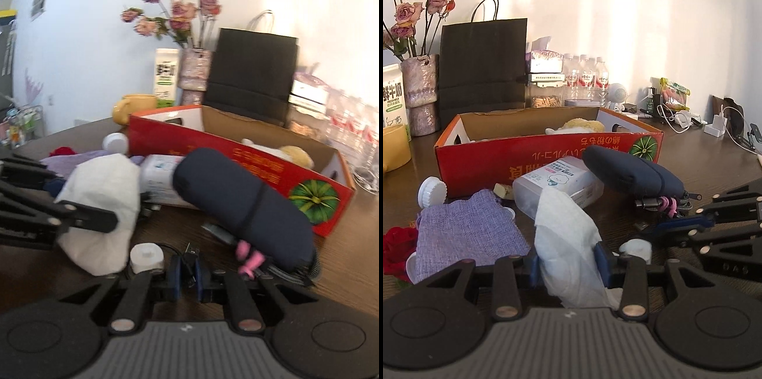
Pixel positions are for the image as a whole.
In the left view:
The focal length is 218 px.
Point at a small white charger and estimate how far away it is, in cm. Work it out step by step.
Location: (147, 257)
Edge pixels: (129, 259), (164, 256)
Size in the image = √((164 − 129)² + (259 − 256)²) = 35 px
Actual size ≈ 2.6 cm
Distance from the camera = focal length × actual size ÷ size in the image = 218 × 2.6 ÷ 35 = 16.2 cm
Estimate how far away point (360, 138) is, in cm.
47.7
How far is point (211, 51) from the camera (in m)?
0.552
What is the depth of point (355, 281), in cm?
17.3
